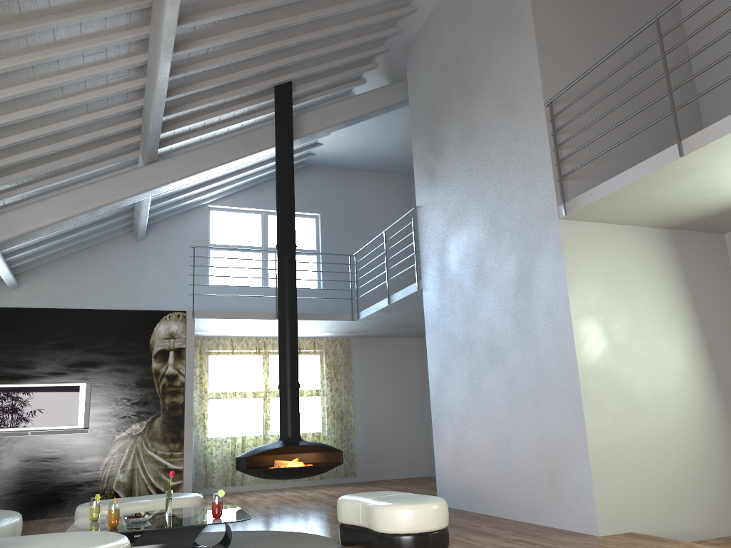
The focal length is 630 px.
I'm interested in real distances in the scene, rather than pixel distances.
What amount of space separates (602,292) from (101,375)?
20.8 ft

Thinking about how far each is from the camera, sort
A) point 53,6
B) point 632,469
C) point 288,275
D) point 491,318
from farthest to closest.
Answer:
point 288,275 → point 491,318 → point 632,469 → point 53,6

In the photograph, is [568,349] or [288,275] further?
[288,275]

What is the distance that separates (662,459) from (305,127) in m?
5.77

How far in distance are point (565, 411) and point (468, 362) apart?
1566mm

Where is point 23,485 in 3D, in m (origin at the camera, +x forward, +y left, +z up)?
(7.69, 4.15, -2.57)

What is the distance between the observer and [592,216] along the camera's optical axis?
17.4 ft

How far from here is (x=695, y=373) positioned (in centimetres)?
546

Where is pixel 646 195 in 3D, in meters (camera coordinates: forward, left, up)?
(4.86, -2.16, 0.60)

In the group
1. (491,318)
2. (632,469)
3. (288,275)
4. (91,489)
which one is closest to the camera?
(632,469)

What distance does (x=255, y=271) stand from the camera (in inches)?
443

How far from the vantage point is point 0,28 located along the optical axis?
15.0ft

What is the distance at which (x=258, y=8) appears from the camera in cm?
592

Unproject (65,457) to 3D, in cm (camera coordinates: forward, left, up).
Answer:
(792, 375, -229)

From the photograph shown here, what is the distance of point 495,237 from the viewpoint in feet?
20.4

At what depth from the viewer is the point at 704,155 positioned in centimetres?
416

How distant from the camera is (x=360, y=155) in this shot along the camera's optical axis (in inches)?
459

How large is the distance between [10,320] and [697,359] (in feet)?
25.7

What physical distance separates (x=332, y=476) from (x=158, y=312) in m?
9.08

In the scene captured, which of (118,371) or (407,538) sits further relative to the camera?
(118,371)

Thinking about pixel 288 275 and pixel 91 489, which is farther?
pixel 91 489

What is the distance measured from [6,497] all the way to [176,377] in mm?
2387

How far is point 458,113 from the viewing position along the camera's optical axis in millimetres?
7019
